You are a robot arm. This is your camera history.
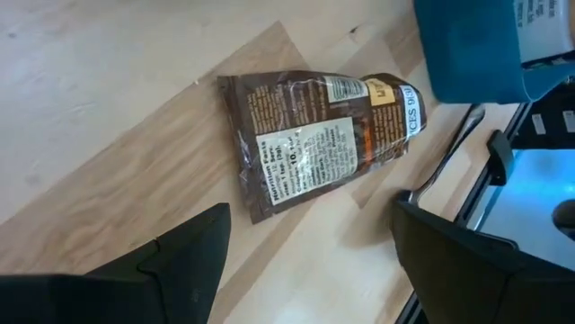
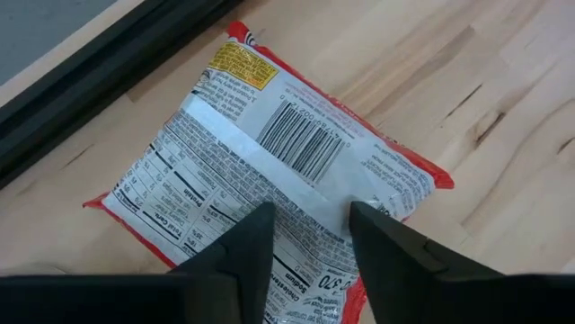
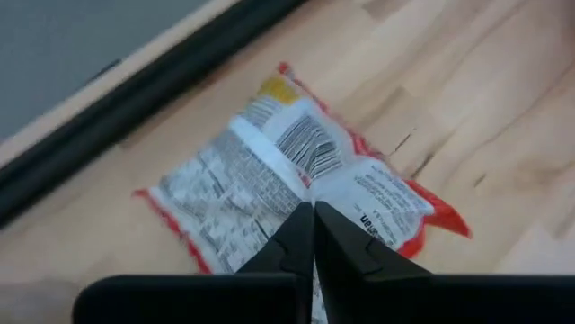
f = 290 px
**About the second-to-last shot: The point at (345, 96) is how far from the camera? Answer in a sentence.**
Measured from the camera, the point at (345, 96) is 0.157 m away.

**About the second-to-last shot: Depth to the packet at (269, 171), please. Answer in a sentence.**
From the lens, the packet at (269, 171) is about 0.105 m away.

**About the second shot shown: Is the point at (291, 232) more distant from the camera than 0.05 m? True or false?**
true

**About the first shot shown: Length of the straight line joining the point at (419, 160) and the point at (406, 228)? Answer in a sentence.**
The 3D distance between the point at (419, 160) and the point at (406, 228) comes to 0.165 m.

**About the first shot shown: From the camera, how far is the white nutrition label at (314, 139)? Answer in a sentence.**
Seen from the camera, the white nutrition label at (314, 139) lies at a depth of 0.178 m.

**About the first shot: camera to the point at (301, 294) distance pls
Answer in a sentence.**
Relative to the camera, the point at (301, 294) sits at a depth of 0.184 m.

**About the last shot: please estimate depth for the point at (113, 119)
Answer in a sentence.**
The point at (113, 119) sits 0.173 m from the camera.

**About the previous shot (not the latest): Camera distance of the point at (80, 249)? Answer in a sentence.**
From the look of it, the point at (80, 249) is 0.143 m from the camera.

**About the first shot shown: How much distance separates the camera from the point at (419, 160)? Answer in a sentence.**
The point at (419, 160) is at a depth of 0.243 m.

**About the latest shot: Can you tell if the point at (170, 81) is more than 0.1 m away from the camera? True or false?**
true

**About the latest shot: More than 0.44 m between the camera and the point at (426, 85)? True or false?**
false

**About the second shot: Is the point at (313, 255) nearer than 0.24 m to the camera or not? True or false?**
true

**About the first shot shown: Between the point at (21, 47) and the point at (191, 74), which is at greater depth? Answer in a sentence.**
Between the point at (21, 47) and the point at (191, 74), the more distant from the lens is the point at (191, 74).

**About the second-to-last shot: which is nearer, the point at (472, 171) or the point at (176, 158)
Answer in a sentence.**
Between the point at (472, 171) and the point at (176, 158), the one more in the foreground is the point at (176, 158).

